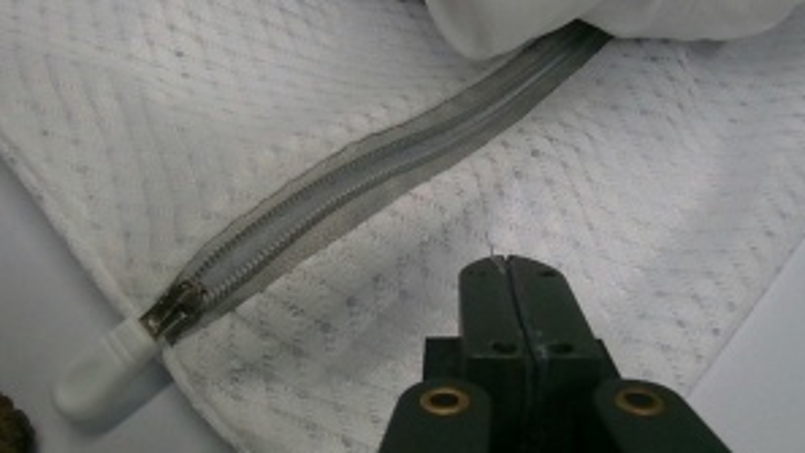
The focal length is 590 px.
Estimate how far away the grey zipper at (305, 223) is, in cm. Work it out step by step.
True size ≈ 14.8 cm
Edges: (59, 409), (572, 23)
Apparent size = √((572 − 59)² + (409 − 23)²) = 642 px
Distance = focal length × true size ÷ apparent size = 590 × 14.8 ÷ 642 = 13.6 cm
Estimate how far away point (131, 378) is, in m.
0.103
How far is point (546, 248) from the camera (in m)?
0.118
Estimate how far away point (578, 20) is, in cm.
15.9
